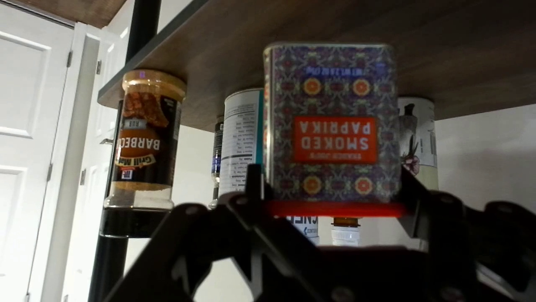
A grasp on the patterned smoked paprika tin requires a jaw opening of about 6.0 centimetres.
